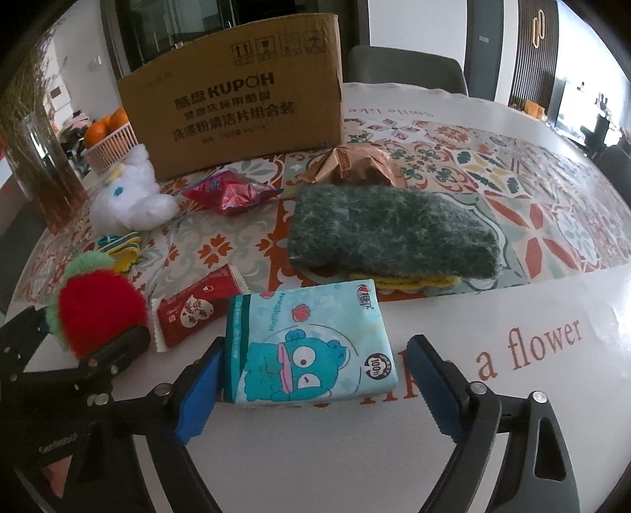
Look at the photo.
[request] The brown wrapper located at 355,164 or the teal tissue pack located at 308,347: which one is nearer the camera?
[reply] Closer: the teal tissue pack
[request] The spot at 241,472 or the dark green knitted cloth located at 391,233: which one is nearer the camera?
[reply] Closer: the spot at 241,472
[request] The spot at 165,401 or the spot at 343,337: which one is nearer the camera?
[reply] Closer: the spot at 165,401
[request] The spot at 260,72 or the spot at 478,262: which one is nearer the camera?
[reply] Closer: the spot at 478,262
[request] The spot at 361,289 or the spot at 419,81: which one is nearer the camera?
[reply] Closer: the spot at 361,289
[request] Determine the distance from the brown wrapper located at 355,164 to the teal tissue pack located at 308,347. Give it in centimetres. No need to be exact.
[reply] Roughly 14 cm in a straight line.
